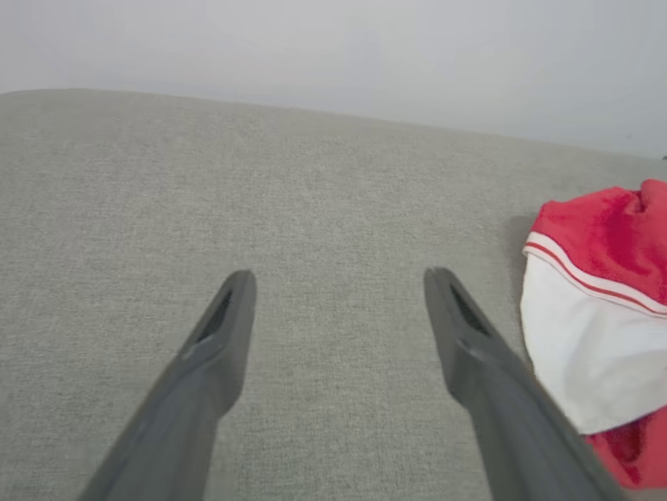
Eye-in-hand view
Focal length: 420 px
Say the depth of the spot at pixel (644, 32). 56.2 centimetres.
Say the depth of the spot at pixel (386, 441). 22.3 centimetres.
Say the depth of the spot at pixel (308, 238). 30.1 centimetres.
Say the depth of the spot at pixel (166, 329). 24.3 centimetres.
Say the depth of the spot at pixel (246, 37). 51.1 centimetres.
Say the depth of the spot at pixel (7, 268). 25.8 centimetres.
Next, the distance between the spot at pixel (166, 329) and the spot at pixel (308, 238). My estimate is 10.9 centimetres.
